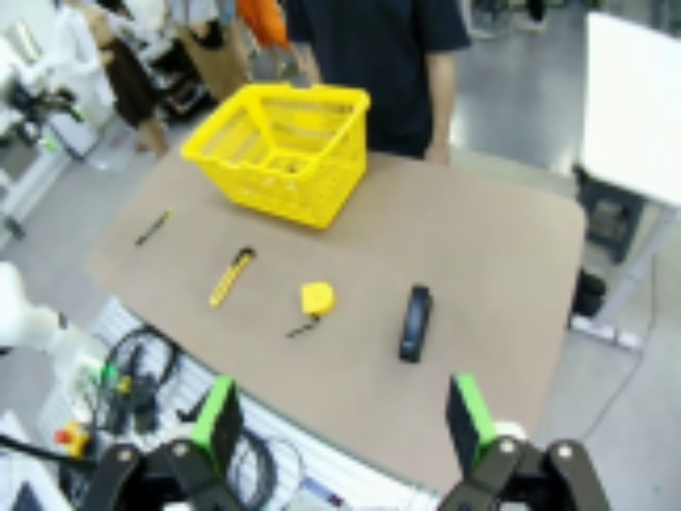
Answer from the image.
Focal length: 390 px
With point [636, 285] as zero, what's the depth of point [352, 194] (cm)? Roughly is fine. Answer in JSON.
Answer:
{"answer_cm": -19}
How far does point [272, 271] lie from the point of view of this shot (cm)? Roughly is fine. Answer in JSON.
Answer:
{"answer_cm": 76}
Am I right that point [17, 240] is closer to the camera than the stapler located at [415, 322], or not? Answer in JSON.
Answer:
{"answer": false}
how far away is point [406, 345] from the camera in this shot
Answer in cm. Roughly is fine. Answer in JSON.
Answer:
{"answer_cm": 57}
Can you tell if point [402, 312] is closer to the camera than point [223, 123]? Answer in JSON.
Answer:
{"answer": true}
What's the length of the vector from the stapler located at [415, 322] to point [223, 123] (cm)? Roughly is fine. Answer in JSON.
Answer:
{"answer_cm": 61}
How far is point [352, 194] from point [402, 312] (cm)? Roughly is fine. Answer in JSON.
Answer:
{"answer_cm": 30}
